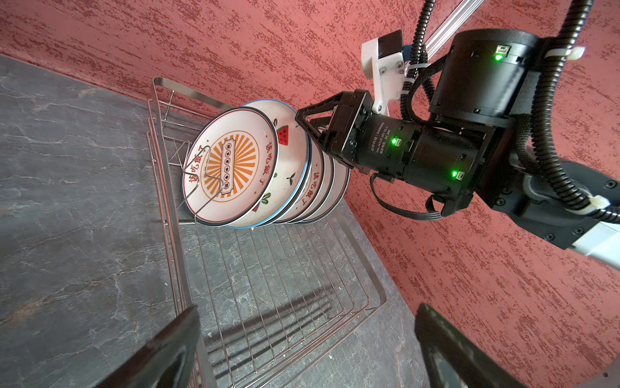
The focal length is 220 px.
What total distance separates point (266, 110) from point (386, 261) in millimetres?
641

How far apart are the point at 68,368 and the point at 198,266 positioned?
140mm

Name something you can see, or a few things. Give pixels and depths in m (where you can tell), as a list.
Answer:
- sunburst plate (231, 168): 0.337 m
- wire prong (202, 209)

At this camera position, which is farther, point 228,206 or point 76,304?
point 228,206

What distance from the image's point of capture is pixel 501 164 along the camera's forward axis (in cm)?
17.9

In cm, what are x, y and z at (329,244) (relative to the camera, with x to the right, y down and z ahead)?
(5.6, 12.5, 56.7)

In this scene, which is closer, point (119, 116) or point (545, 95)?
point (545, 95)

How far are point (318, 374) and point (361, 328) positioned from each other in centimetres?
15.4

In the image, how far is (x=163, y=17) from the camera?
37.0 centimetres

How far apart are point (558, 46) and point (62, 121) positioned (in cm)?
54.1

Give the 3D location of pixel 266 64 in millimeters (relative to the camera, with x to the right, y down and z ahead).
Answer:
(-97, -282, 514)

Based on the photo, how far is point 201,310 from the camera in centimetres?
28.1

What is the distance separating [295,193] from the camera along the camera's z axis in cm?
30.9

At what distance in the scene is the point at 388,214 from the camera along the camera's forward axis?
777 millimetres

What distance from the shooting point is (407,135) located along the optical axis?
0.210 metres

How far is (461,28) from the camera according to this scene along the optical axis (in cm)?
67.2

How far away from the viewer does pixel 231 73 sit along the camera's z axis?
49.3cm
